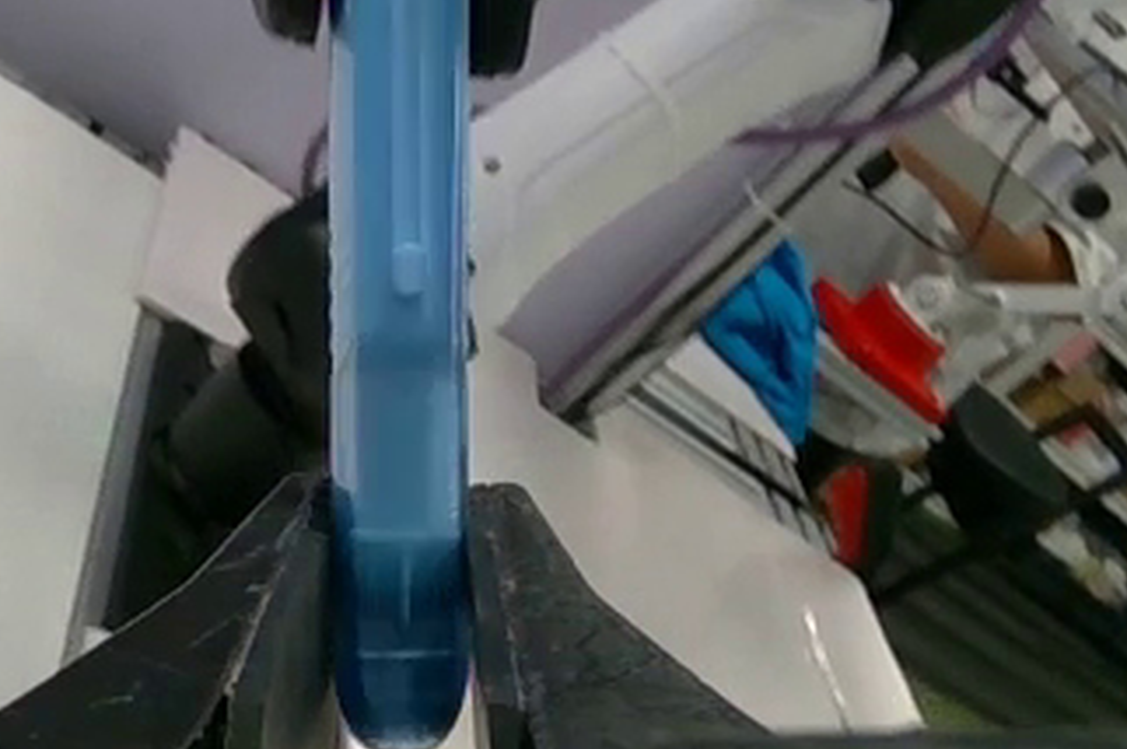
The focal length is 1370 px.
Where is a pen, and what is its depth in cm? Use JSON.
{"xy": [397, 229], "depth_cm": 12.1}
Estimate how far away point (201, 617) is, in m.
0.10
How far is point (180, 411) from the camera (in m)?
0.58
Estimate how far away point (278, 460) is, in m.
0.52
